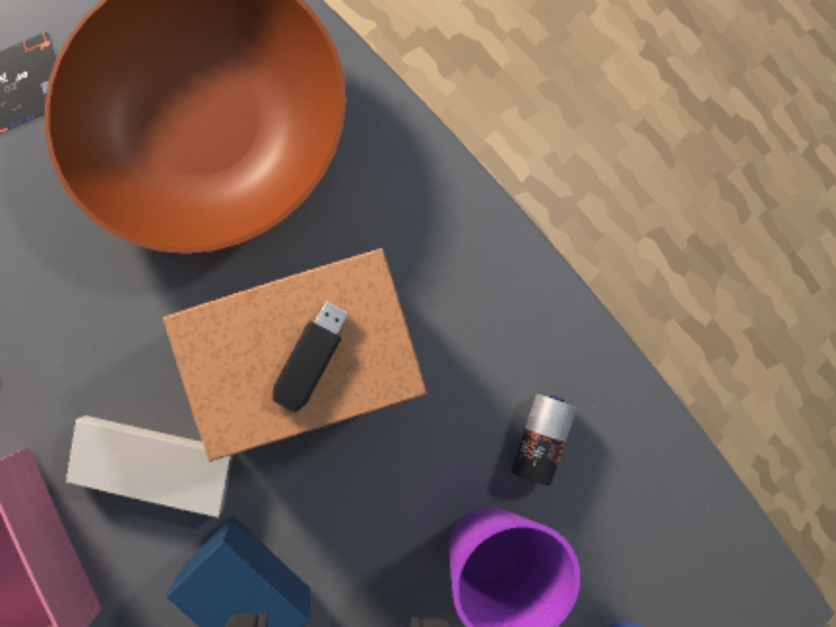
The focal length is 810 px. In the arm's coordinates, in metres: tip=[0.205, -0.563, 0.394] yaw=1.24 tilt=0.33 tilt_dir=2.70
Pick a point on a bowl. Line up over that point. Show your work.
Bowl: at (194, 107)
Spot straight below the gripper: (325, 431)
Offset right in the image ≈ -0.083 m
Offset up in the image ≈ 0.193 m
Image right, in the arm's axes = (cos(yaw), sin(yaw)) = (cos(1.24), sin(1.24)) = (0.325, 0.946)
Image up, in the arm's axes = (-sin(yaw), cos(yaw)) = (-0.946, 0.325)
Move = offset right × image right + offset up × image up = -0.083 × (0.325, 0.946) + 0.193 × (-0.946, 0.325) = (-0.210, -0.016) m
Goal = tip + move = (0.205, -0.563) + (-0.210, -0.016) = (-0.005, -0.579) m
Distance to move = √((-0.210)² + (-0.016)²) = 0.211 m
Lined up already (within 0.02 m)? 0.211 ≥ 0.02, so no
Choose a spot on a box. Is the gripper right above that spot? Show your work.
Box: at (262, 338)
Spot straight below the gripper: (325, 431)
Offset right in the image ≈ -0.032 m
Offset up in the image ≈ 0.057 m
Image right, in the arm's axes = (cos(yaw), sin(yaw)) = (cos(1.24), sin(1.24)) = (0.325, 0.946)
Image up, in the arm's axes = (-sin(yaw), cos(yaw)) = (-0.946, 0.325)
Move = offset right × image right + offset up × image up = -0.032 × (0.325, 0.946) + 0.057 × (-0.946, 0.325) = (-0.064, -0.012) m
Goal = tip + move = (0.205, -0.563) + (-0.064, -0.012) = (0.141, -0.575) m
Distance to move = √((-0.064)² + (-0.012)²) = 0.065 m
Lined up (within 0.02 m)? 0.065 ≥ 0.02, so no
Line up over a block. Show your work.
Block: at (241, 587)
Spot straight below the gripper: (325, 431)
Offset right in the image ≈ -0.045 m
Offset up in the image ≈ -0.079 m
Image right, in the arm's axes = (cos(yaw), sin(yaw)) = (cos(1.24), sin(1.24)) = (0.325, 0.946)
Image up, in the arm's axes = (-sin(yaw), cos(yaw)) = (-0.946, 0.325)
Move = offset right × image right + offset up × image up = -0.045 × (0.325, 0.946) + (-0.079) × (-0.946, 0.325) = (0.060, -0.068) m
Goal = tip + move = (0.205, -0.563) + (0.060, -0.068) = (0.265, -0.631) m
Distance to move = √(0.060² + (-0.068)²) = 0.091 m
Lined up already (within 0.02 m)? 0.091 ≥ 0.02, so no
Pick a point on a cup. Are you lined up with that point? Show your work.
Cup: at (511, 577)
Spot straight below the gripper: (325, 431)
Offset right in the image ≈ 0.116 m
Offset up in the image ≈ -0.088 m
Image right, in the arm's axes = (cos(yaw), sin(yaw)) = (cos(1.24), sin(1.24)) = (0.325, 0.946)
Image up, in the arm's axes = (-sin(yaw), cos(yaw)) = (-0.946, 0.325)
Move = offset right × image right + offset up × image up = 0.116 × (0.325, 0.946) + (-0.088) × (-0.946, 0.325) = (0.121, 0.081) m
Goal = tip + move = (0.205, -0.563) + (0.121, 0.081) = (0.326, -0.482) m
Distance to move = √(0.121² + 0.081²) = 0.146 m
Lined up (within 0.02 m)? 0.146 ≥ 0.02, so no
